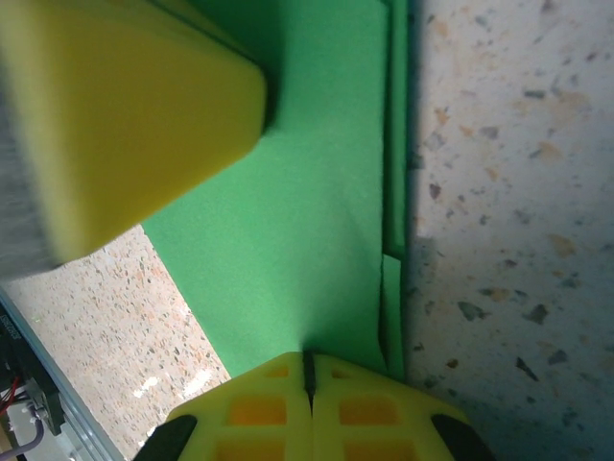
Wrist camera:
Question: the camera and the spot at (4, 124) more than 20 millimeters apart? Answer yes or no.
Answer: yes

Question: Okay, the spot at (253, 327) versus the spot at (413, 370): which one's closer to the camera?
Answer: spot at (413, 370)

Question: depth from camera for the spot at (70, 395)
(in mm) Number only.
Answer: 314

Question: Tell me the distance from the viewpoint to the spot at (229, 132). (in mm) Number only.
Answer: 62

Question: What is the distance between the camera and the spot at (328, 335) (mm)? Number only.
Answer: 84

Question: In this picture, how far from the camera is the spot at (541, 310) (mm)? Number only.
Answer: 56

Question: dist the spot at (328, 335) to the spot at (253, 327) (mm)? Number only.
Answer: 27

